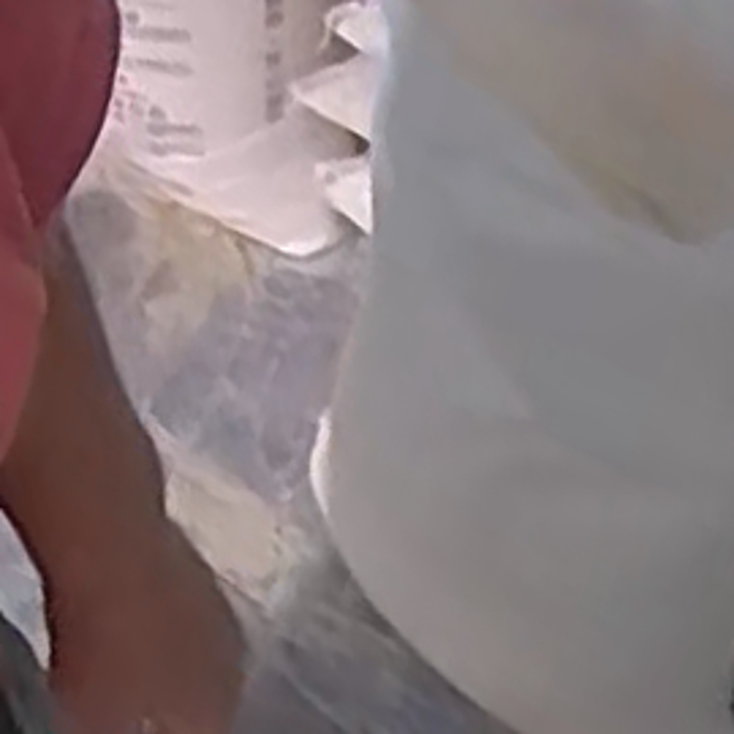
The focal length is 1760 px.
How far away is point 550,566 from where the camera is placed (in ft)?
3.683

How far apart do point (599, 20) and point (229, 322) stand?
71.3 cm

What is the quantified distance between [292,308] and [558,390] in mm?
702

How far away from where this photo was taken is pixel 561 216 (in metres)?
0.979

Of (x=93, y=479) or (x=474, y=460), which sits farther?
(x=474, y=460)

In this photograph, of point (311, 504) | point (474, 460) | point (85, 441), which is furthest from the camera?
point (311, 504)

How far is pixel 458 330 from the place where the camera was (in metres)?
1.075

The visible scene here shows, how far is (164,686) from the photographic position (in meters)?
0.643

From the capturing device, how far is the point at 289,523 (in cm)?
156.6

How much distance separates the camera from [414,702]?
57.90 inches

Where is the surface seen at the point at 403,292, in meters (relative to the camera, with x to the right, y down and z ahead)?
(0.023, -0.046, 1.092)

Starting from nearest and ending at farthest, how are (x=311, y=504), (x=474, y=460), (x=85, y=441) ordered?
(x=85, y=441), (x=474, y=460), (x=311, y=504)

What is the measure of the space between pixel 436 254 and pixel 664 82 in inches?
7.33

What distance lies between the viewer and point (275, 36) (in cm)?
157.6

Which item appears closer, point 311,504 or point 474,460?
point 474,460

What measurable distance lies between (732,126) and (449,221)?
0.200 metres

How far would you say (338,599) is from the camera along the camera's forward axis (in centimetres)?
151.6

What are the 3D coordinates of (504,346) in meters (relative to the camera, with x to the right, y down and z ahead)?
(0.083, -0.012, 1.058)

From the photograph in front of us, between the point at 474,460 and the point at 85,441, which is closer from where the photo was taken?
the point at 85,441

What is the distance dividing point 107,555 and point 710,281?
0.451 metres

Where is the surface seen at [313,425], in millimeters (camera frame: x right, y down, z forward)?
(-49, 54, 1644)

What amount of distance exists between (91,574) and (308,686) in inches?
34.95

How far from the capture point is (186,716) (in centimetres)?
65.5
